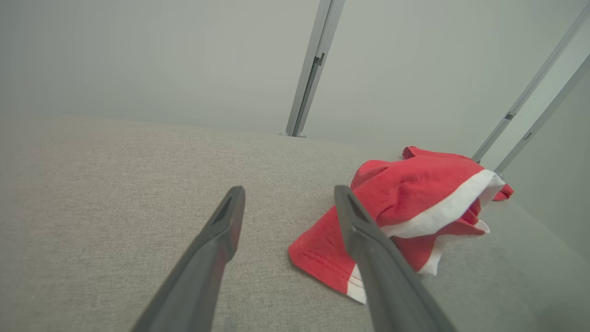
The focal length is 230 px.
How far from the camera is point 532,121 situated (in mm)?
956

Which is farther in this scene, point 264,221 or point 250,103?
point 250,103

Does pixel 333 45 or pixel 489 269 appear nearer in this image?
pixel 489 269

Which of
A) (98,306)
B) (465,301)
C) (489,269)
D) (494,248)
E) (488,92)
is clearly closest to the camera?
(98,306)

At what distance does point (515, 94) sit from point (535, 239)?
0.942 metres

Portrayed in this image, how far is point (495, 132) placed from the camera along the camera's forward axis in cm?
106.1

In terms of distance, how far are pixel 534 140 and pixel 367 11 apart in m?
0.993

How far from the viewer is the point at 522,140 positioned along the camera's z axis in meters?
1.002

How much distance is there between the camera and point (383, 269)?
0.212ft

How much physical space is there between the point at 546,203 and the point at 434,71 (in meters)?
0.745

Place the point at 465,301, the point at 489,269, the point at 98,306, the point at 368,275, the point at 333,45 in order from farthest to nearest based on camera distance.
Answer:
the point at 333,45, the point at 489,269, the point at 465,301, the point at 98,306, the point at 368,275

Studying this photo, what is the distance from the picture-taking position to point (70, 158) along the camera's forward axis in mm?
254

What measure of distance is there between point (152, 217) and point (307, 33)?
587mm

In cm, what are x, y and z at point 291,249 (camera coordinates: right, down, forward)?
(-0.2, 8.2, 21.1)

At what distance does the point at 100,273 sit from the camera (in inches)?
6.39

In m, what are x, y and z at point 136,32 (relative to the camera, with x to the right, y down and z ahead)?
(-0.351, -0.287, 0.493)

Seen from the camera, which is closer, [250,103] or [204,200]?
[204,200]

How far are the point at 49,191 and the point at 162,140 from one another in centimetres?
14.3

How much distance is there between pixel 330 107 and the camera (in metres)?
0.773

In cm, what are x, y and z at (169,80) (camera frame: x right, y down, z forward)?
(-31.4, -20.4, 56.9)

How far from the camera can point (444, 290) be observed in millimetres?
236

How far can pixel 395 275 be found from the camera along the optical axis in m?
0.062

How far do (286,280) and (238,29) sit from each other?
1.876 feet
